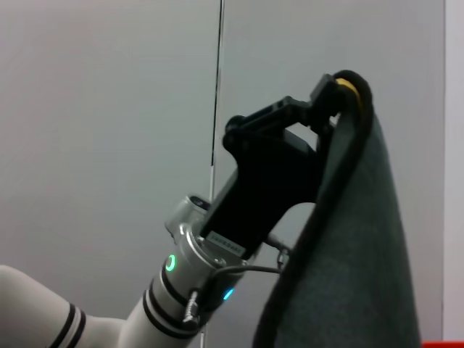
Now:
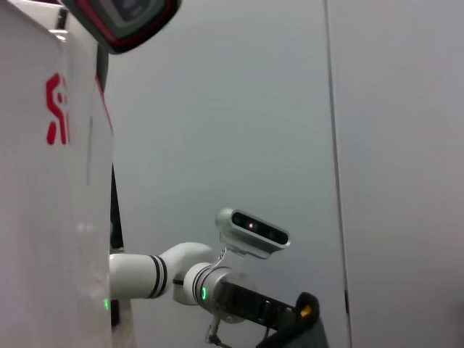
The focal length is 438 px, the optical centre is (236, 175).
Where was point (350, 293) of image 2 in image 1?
out of view
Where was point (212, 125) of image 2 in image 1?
[65, 126]
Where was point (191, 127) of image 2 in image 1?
[37, 125]
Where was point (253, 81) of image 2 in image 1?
[123, 86]
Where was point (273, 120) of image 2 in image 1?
[140, 134]
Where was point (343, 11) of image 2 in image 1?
[232, 34]
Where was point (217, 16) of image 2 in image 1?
[93, 10]
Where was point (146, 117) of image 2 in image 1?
out of view
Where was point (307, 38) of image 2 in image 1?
[191, 53]
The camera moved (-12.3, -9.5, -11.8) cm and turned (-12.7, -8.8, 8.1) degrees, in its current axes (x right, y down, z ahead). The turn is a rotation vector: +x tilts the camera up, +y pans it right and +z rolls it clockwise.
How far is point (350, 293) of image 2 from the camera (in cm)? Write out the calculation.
In image 1: out of view, so can't triangulate
Depth by eye ≈ 79.0 cm
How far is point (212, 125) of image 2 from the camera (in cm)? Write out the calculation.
In image 1: (65, 126)
Lens distortion: small
With the camera's turn undone = (65, 126) rotated by (12.7, 8.8, -8.1) degrees = (121, 49)
Parallax in x = 121 − 212 = -91 px
Pixels from centre = 121 − 236 = -115 px
Depth = (focal length × move right − pixels from centre × move ahead) / parallax = (438 × (-12.3) − (-115) × (-11.8)) / (-91) = (-5387.4 − 1357) / (-91) = -6744.4 / (-91) = 74.1 cm
